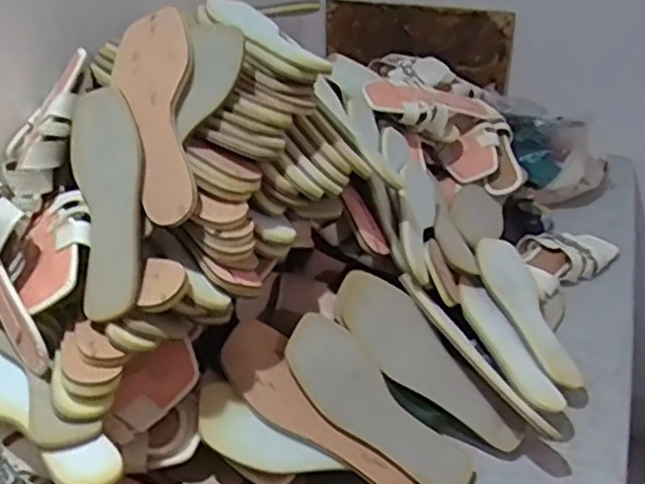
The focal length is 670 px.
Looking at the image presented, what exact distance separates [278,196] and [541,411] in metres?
0.360

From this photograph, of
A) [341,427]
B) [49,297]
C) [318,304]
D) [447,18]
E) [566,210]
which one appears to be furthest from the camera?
[447,18]

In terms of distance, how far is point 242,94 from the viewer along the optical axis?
0.671m

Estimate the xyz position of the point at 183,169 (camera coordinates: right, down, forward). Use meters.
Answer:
(-0.127, -0.066, 0.616)

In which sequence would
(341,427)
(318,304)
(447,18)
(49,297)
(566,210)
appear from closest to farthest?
(49,297), (341,427), (318,304), (566,210), (447,18)

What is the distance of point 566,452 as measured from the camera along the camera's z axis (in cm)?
73.4

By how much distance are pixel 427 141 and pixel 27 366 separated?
63.5 centimetres

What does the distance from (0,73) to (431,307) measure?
0.529 metres

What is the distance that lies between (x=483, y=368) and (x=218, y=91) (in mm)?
402

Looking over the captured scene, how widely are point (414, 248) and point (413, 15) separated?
59.9 cm

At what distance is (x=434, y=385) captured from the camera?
0.726m

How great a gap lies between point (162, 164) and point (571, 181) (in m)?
0.718

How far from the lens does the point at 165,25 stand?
666 mm

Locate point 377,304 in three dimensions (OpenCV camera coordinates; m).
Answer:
(0.061, 0.069, 0.743)

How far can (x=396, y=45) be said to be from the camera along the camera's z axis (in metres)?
1.227

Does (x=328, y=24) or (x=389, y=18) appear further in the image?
(x=328, y=24)

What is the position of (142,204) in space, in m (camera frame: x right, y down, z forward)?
(-0.165, -0.034, 0.617)

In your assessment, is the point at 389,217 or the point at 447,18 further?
the point at 447,18

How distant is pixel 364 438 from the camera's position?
691 millimetres

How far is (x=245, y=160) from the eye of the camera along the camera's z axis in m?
0.655

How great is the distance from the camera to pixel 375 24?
3.896ft

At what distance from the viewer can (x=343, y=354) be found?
27.92 inches

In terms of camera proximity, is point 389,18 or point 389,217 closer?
point 389,217
